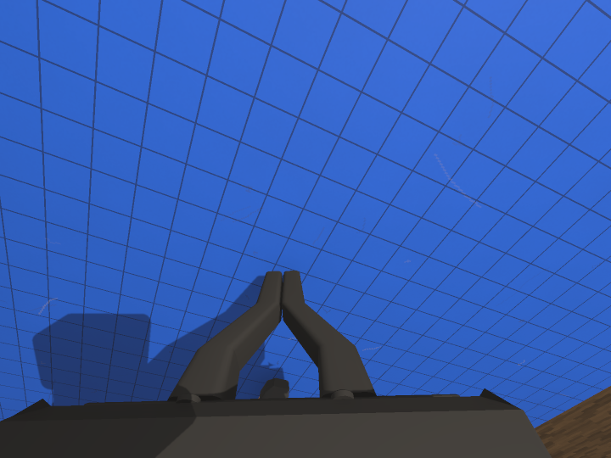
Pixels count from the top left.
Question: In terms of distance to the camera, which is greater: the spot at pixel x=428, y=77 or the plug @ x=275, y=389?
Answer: The plug @ x=275, y=389.

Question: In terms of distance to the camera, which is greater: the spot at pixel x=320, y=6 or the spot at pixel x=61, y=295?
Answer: The spot at pixel x=61, y=295.

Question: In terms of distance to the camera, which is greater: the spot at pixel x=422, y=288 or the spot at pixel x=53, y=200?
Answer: The spot at pixel x=422, y=288.

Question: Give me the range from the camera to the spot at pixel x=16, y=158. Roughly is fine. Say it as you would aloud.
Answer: Four inches.

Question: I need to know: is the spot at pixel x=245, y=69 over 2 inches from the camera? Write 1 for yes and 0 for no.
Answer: 1

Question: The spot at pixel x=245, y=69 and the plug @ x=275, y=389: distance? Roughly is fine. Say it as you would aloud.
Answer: Six inches.

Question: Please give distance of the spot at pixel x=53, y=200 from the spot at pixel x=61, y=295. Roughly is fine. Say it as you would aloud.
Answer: Two inches.

